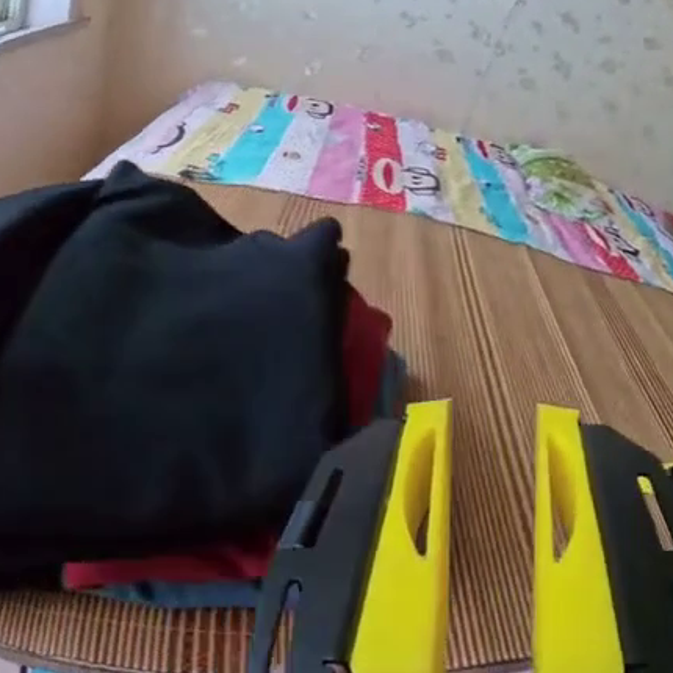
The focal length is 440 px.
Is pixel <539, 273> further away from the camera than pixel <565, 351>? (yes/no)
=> yes
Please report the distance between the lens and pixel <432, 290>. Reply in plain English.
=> Measured from the camera, pixel <432, 290> is 29.7 in away.
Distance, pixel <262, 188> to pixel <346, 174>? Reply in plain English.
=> The vector from pixel <262, 188> to pixel <346, 174> has a length of 9.1 in.
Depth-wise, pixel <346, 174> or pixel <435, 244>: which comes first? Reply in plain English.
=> Between pixel <346, 174> and pixel <435, 244>, the one more in the foreground is pixel <435, 244>.
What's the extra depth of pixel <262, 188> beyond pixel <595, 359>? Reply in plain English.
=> Relative to the camera, pixel <262, 188> is deeper than pixel <595, 359> by 10.6 in.
